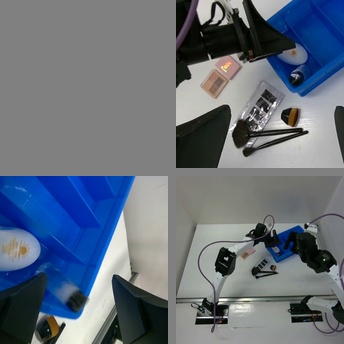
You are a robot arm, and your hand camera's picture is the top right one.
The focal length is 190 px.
In this picture, how far from the camera is the short black-and-tan brush at (290, 115)? roughly 46.0 cm
How do the tan compact at (214, 83) and the black cap at (297, 76) compare, which is closer to the camera? the black cap
How far away from the viewer does the grey strip palette at (258, 106) sit? roughly 52.4 cm
Camera distance of the pink compact at (228, 66)? roughly 58.6 cm
Estimate the camera's range to the spot at pixel (284, 127). roughly 48.2 cm
What distance is the spot at pixel (200, 33) from the camera at? roughly 33.5 cm
Give me the depth of the spot at pixel (231, 59). roughly 58.9 cm
